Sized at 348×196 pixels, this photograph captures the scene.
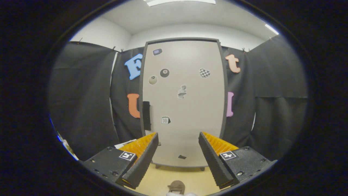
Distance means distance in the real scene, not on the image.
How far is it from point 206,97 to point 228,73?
0.795 meters

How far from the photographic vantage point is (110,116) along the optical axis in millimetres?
884

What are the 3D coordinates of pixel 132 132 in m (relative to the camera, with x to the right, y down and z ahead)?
(-0.567, 0.489, 0.942)

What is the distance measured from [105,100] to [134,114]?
1.495ft

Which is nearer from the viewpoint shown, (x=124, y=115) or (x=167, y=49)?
(x=167, y=49)

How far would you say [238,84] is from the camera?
87.4 centimetres

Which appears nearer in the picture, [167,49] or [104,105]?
[167,49]

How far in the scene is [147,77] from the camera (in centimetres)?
43.9

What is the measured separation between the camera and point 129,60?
96.6 cm

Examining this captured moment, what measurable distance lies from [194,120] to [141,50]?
1.192 metres

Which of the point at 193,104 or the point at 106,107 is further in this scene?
the point at 106,107

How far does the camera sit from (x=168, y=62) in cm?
41.4

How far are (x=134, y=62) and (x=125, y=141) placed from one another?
1248 millimetres

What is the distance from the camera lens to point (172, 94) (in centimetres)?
41.9

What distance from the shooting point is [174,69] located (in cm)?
41.1

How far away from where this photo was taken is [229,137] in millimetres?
930

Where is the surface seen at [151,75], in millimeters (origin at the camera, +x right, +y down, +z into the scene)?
(-135, -148, 435)
